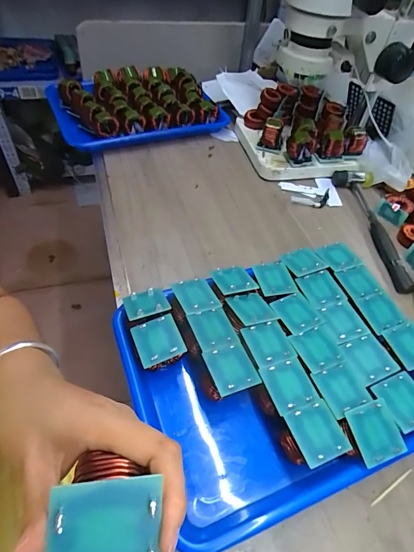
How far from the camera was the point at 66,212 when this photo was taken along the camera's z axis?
5.546 feet

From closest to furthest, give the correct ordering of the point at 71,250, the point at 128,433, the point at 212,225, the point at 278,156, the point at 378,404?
1. the point at 128,433
2. the point at 378,404
3. the point at 212,225
4. the point at 278,156
5. the point at 71,250

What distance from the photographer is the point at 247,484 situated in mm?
307

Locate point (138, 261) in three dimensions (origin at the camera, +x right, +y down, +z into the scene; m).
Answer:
(-0.096, -0.021, 0.476)

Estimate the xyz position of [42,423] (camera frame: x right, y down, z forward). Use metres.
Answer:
(-0.085, 0.076, 0.175)

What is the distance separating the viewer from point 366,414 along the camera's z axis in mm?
309

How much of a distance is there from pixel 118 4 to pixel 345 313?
1.325m

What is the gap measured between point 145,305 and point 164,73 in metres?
0.666

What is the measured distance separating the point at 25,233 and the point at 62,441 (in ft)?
5.675

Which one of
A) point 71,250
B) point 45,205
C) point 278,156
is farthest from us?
point 45,205

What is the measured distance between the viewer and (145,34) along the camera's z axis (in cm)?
108.4

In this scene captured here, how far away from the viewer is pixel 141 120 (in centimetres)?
65.3

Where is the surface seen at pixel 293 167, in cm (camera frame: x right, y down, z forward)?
(15.7, -19.7, 62.0)

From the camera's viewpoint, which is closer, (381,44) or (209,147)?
(381,44)

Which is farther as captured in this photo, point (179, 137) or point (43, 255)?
point (43, 255)

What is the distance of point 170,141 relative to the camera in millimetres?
692

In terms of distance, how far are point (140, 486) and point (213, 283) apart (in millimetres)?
268

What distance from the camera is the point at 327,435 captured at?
30.0cm

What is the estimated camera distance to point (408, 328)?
38.1cm

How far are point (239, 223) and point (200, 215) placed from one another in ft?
0.211

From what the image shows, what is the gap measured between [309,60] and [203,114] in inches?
9.17

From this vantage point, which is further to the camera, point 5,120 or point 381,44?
point 5,120

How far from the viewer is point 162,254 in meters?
0.483
